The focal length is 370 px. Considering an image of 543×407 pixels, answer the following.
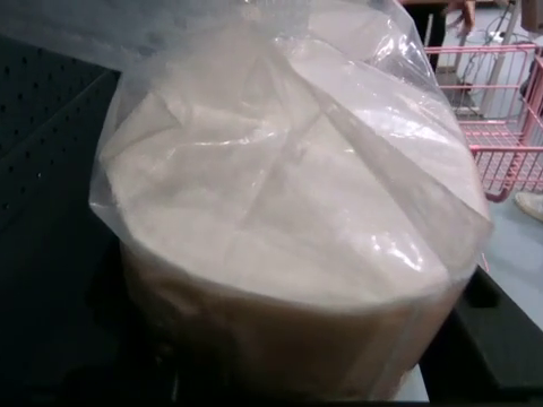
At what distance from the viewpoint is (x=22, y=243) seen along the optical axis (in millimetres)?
316

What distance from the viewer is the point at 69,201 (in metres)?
0.361

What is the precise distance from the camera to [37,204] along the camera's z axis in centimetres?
35.0

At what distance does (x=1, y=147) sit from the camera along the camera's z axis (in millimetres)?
320

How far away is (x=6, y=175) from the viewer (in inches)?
12.88

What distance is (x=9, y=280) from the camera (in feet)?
0.952
